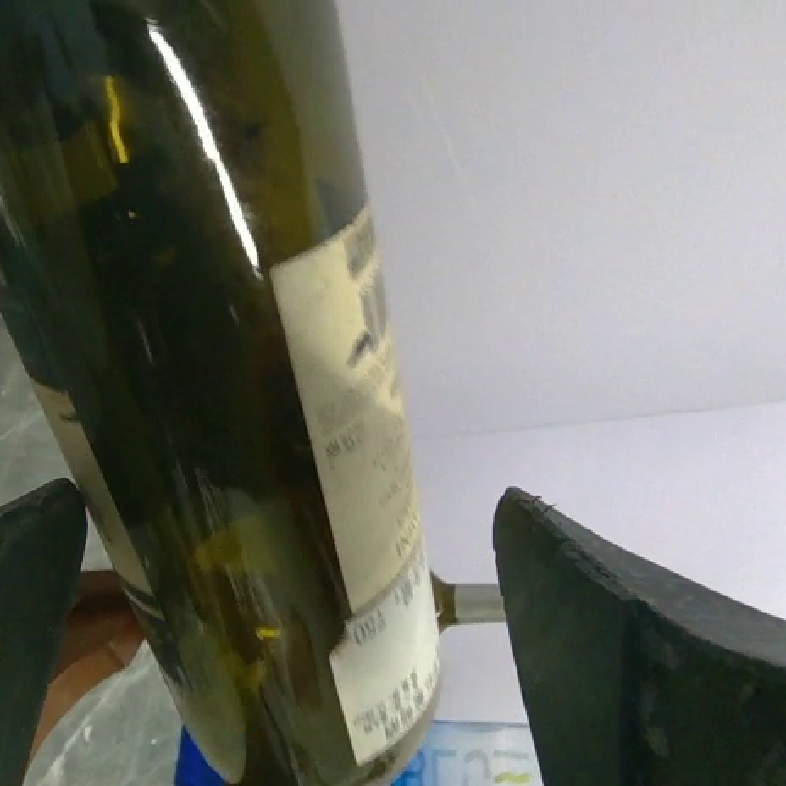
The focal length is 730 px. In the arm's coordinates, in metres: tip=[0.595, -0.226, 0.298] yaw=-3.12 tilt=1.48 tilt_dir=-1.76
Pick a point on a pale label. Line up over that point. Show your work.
Pale label: at (326, 280)
Going straight down, the gripper lands at: (286, 496)
Gap right in the picture ≈ -0.039 m (measured parallel to the ground, though from here the point appears right of the landing spot)
Gap up in the picture ≈ 0.021 m
Picture right, in the arm's axes = (cos(yaw), sin(yaw)) = (cos(-3.12), sin(-3.12)) = (-1.000, -0.022)
Picture up, in the arm's axes = (-sin(yaw), cos(yaw)) = (0.022, -1.000)
Move = gap right × picture right + gap up × picture up = -0.039 × (-1.000, -0.022) + 0.021 × (0.022, -1.000) = (0.039, -0.020) m
New position = tip + move = (0.595, -0.226) + (0.039, -0.020) = (0.634, -0.246) m
Distance to move = √(0.039² + (-0.020)²) = 0.044 m
Lined up before the move (within 0.02 m)? 0.044 ≥ 0.02, so no
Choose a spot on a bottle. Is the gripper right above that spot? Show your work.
Bottle: at (141, 126)
Going straight down, the gripper lands at: (286, 496)
Gap right in the picture ≈ -0.071 m
Gap up in the picture ≈ 0.027 m
Picture right, in the arm's axes = (cos(yaw), sin(yaw)) = (cos(-3.12), sin(-3.12)) = (-1.000, -0.022)
Picture up, in the arm's axes = (-sin(yaw), cos(yaw)) = (0.022, -1.000)
Move = gap right × picture right + gap up × picture up = -0.071 × (-1.000, -0.022) + 0.027 × (0.022, -1.000) = (0.072, -0.025) m
New position = tip + move = (0.595, -0.226) + (0.072, -0.025) = (0.667, -0.251) m
Distance to move = √(0.072² + (-0.025)²) = 0.076 m
Lined up (within 0.02 m)? 0.076 ≥ 0.02, so no
